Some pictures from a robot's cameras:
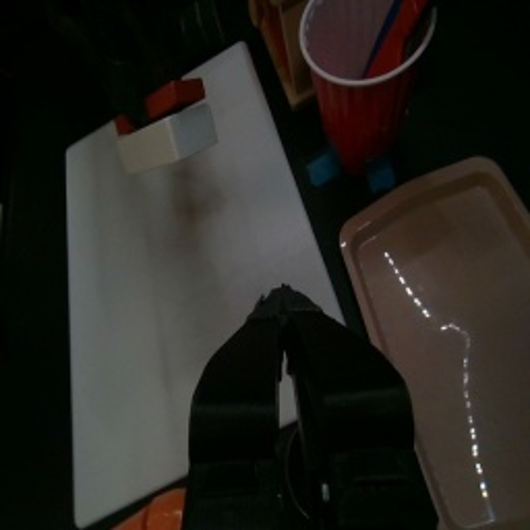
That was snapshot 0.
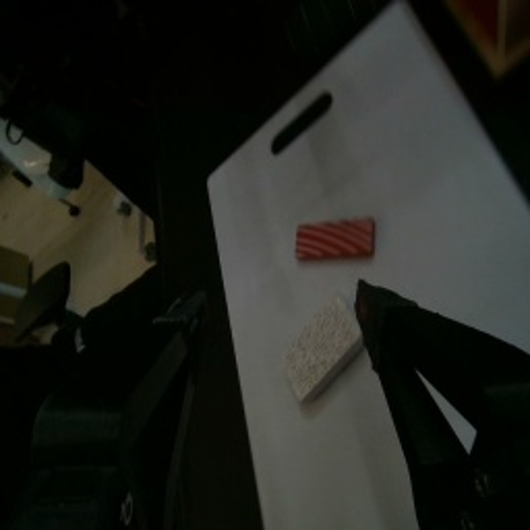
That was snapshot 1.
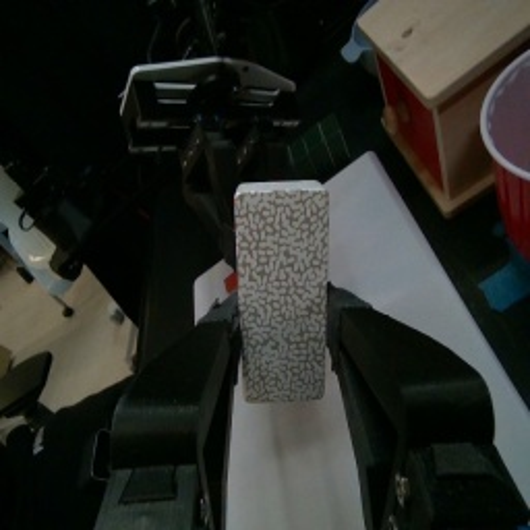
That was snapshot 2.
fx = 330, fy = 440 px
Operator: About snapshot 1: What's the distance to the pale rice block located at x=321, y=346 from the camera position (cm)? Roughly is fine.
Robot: 28 cm
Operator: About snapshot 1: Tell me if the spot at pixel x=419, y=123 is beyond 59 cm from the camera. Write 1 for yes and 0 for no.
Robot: 0
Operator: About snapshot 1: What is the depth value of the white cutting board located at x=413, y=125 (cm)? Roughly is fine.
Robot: 28 cm
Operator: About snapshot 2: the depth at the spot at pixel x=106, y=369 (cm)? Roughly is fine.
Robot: 209 cm
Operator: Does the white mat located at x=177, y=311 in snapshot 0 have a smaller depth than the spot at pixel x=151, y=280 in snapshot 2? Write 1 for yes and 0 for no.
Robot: 1
